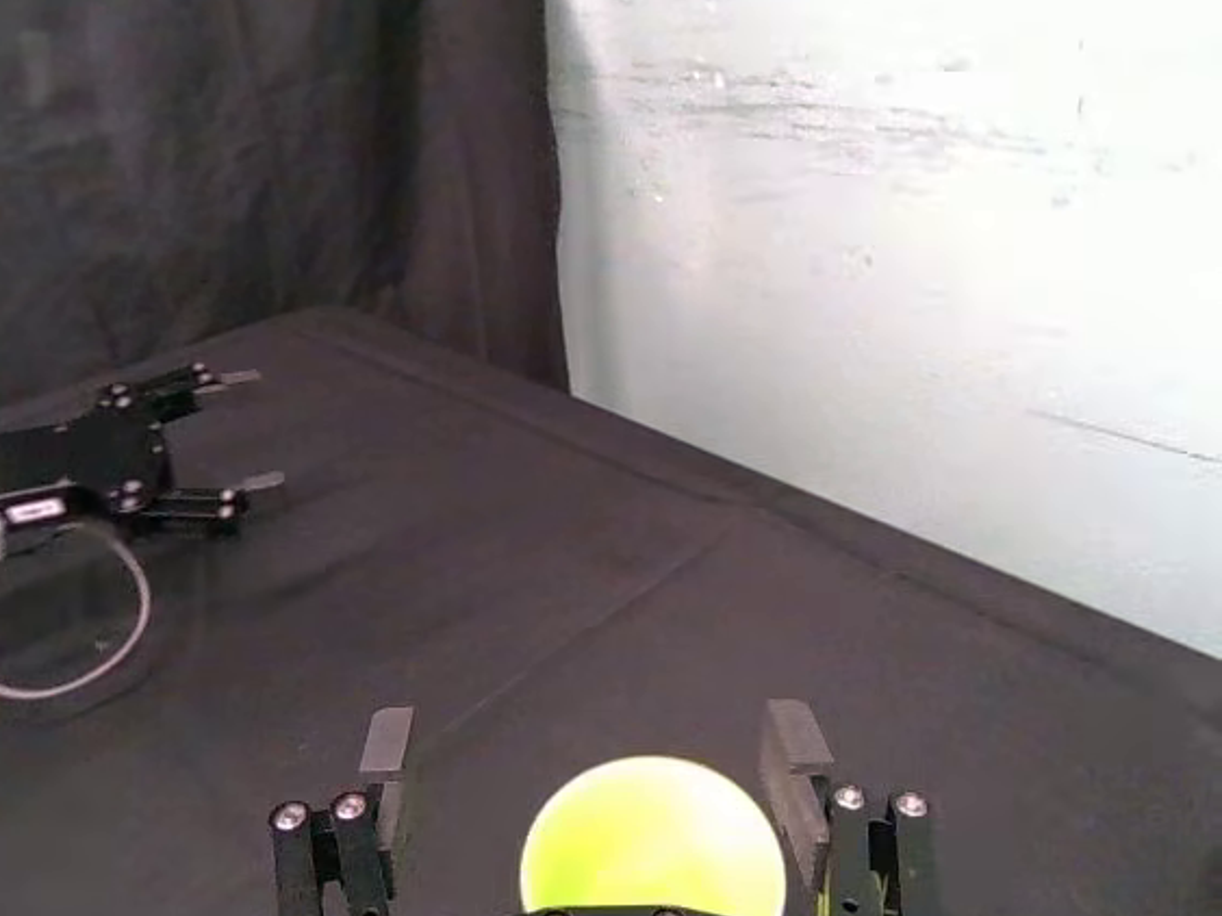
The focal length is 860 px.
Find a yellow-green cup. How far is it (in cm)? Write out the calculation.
Position in the image: (641, 832)
Endpoints: (530, 829), (777, 845)
Size in pixels = √((777 − 530)² + (845 − 829)²) = 248 px
True size ≈ 6.1 cm
Distance from the camera = focal length × true size ÷ size in pixels = 860 × 6.1 ÷ 248 = 21.2 cm
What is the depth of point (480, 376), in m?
0.70
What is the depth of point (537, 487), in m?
0.54
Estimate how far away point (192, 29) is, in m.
0.72
